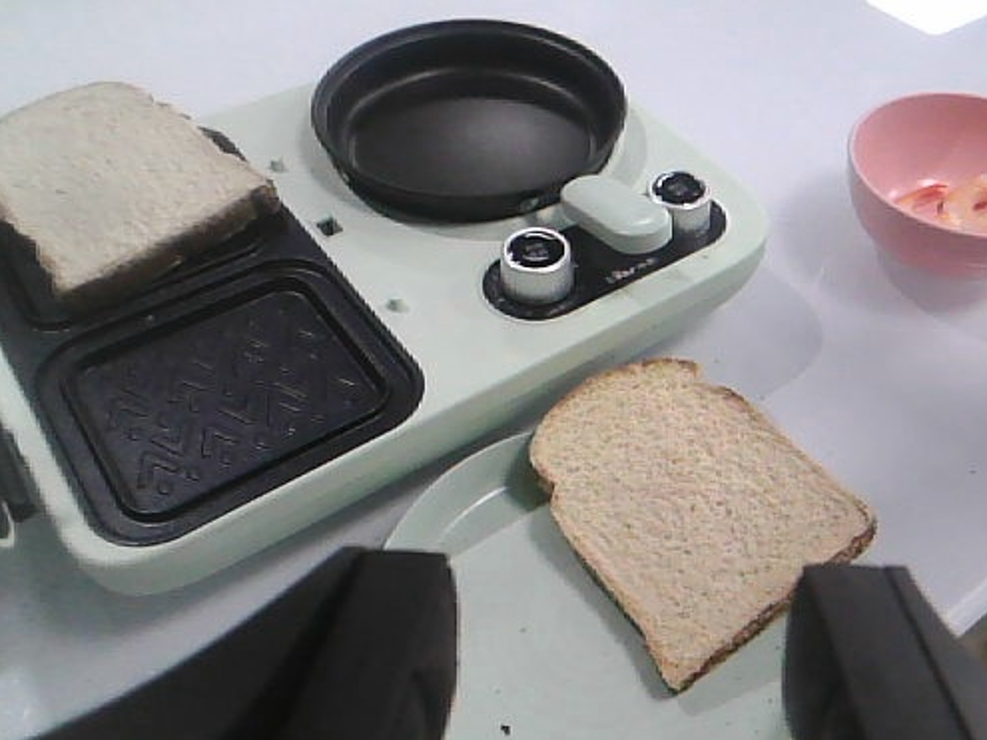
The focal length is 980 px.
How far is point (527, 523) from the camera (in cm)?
44.0
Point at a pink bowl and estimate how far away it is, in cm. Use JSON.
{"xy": [952, 138], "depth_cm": 59.4}
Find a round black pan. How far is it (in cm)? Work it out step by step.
Location: (451, 118)
Endpoints: (314, 120), (623, 120)
Size in the image = 623 - 314 = 309 px
Actual size: about 16.1 cm
Depth = focal length * actual size / size in the image = 980 * 16.1 / 309 = 51.1 cm
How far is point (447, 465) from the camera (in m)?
0.457
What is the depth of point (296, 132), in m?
0.529
